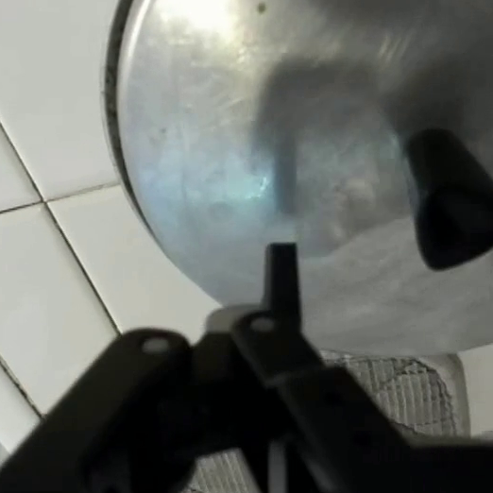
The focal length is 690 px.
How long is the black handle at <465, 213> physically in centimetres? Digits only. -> 3.0
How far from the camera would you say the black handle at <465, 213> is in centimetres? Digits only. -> 14.5
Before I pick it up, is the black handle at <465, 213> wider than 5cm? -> Nope
